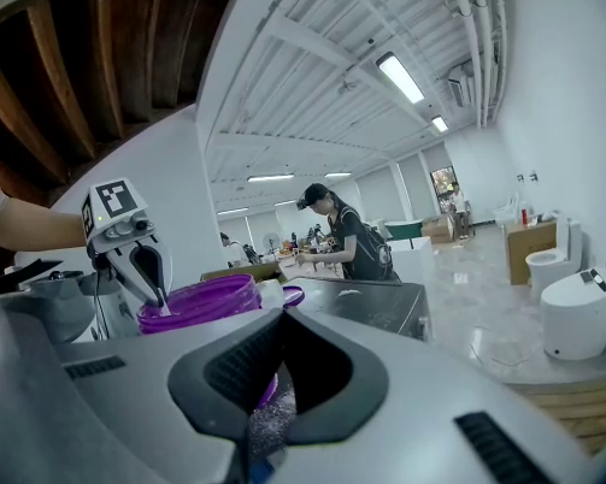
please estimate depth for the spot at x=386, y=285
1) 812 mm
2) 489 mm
2
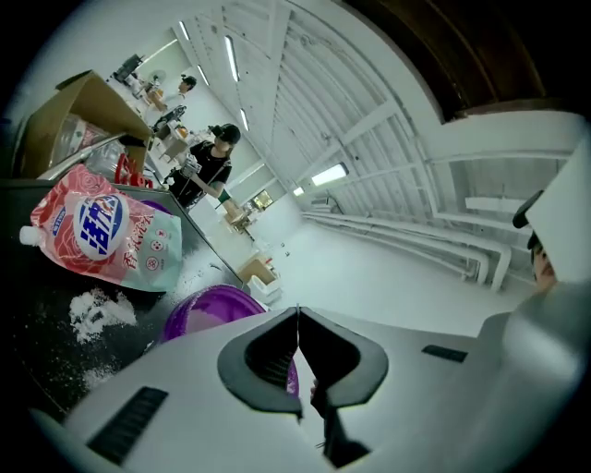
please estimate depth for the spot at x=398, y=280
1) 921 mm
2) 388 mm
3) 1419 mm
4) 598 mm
3
